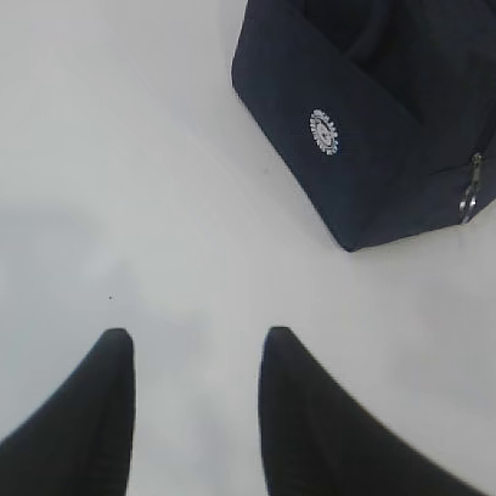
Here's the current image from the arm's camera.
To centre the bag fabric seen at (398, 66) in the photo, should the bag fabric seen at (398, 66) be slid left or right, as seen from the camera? Left
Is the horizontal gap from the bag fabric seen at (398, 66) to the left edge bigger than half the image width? Yes
